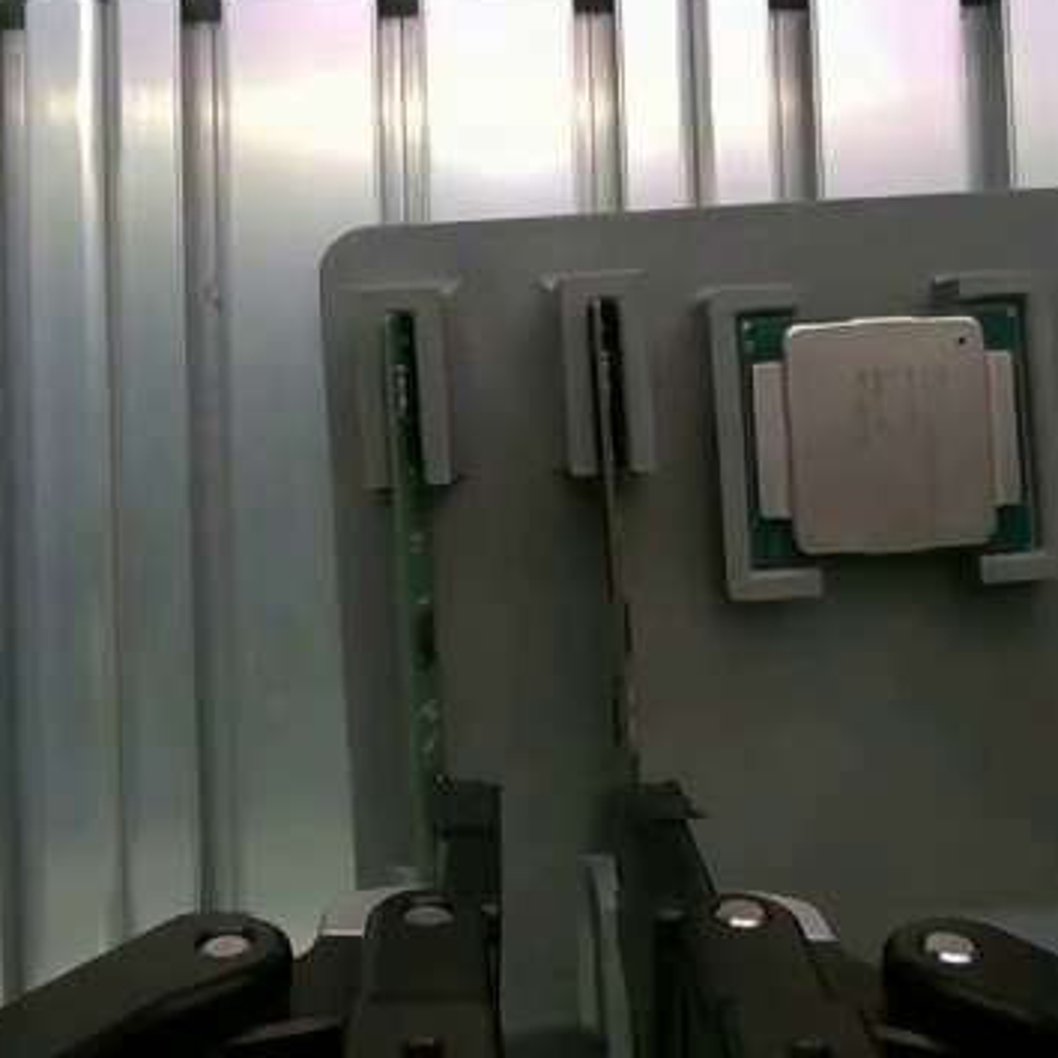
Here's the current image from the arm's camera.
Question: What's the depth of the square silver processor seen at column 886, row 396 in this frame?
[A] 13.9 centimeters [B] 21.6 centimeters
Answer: B

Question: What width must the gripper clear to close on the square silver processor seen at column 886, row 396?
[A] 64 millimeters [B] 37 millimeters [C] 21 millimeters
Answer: B

